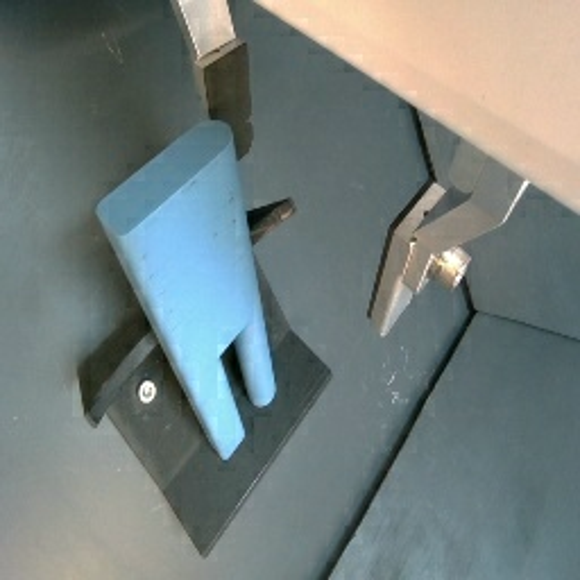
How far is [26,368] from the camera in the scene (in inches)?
7.33

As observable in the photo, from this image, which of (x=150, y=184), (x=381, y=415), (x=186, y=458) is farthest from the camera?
(x=381, y=415)

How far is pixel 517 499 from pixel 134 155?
1.253 ft

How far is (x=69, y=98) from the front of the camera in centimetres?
19.4

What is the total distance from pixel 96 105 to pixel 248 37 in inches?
4.37

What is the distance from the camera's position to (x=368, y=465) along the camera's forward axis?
0.326 meters

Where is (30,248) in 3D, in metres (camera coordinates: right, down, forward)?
(-0.134, -0.017, 0.186)

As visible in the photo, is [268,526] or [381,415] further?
[381,415]

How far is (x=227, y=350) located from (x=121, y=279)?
0.075 metres

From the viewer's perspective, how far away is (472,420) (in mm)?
348

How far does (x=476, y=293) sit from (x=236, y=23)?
0.322m

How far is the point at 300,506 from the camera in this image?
28.5 centimetres

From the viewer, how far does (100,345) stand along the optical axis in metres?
0.205

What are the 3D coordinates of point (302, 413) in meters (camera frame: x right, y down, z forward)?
(0.013, 0.063, 0.239)

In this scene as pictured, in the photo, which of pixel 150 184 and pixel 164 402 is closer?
pixel 150 184

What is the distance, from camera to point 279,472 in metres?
0.273

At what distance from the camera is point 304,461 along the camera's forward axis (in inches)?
11.27

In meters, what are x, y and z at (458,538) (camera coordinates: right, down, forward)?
(0.153, 0.162, 0.305)

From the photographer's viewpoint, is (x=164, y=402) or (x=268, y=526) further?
(x=268, y=526)

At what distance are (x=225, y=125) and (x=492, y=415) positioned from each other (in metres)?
0.347

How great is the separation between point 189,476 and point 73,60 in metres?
0.195

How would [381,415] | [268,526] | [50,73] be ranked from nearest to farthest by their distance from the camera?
1. [50,73]
2. [268,526]
3. [381,415]

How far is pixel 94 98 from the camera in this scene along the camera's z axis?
200mm
